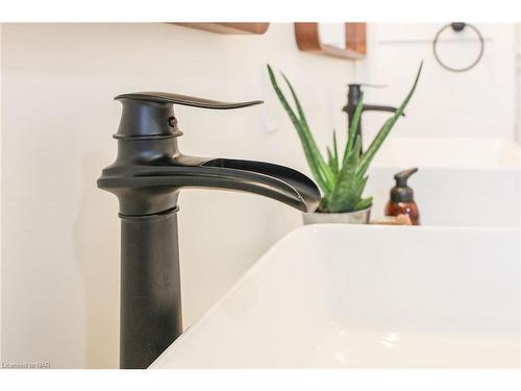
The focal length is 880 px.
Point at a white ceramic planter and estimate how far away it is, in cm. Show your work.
Pixel: (338, 217)
Edges: (302, 219), (370, 216)
Size in the image = √((370 − 302)² + (219 − 216)²) = 68 px
Real size ≈ 12.4 cm
Depth = focal length × real size / size in the image = 880 × 12.4 / 68 = 160.5 cm
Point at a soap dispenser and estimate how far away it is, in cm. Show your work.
Pixel: (403, 198)
Edges: (401, 171), (413, 224)
Size in the image = √((413 − 401)² + (224 − 171)²) = 54 px
Real size ≈ 10.7 cm
Depth = focal length × real size / size in the image = 880 × 10.7 / 54 = 174.4 cm
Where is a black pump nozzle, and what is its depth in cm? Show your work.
Pixel: (402, 187)
Edges: (398, 201), (408, 169)
Size in the image = √((408 − 398)² + (201 − 169)²) = 34 px
Real size ≈ 6.7 cm
Depth = focal length × real size / size in the image = 880 × 6.7 / 34 = 173.4 cm
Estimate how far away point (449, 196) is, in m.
1.95
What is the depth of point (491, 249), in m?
1.42
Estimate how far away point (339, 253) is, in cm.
146.5
